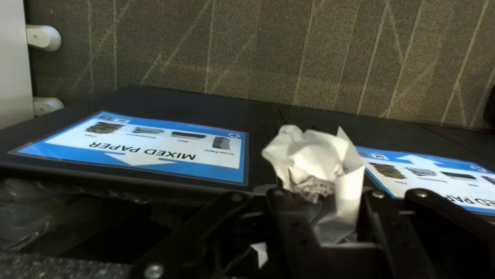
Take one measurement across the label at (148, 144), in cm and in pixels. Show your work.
Physical span ≈ 28.5 cm
Opposite edges: (57, 132), (245, 157)
Apparent span = √((245 − 57)² + (157 − 132)²) = 190 px
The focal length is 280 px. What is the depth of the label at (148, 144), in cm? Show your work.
Depth = focal length × physical span / apparent span = 280 × 28.5 / 190 = 42.0 cm
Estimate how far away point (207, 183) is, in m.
0.346
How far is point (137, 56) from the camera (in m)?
0.913
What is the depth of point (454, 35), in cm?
87.3
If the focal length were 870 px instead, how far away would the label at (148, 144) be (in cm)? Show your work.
Depth = focal length × physical span / apparent span = 870 × 28.5 / 190 = 130.5 cm
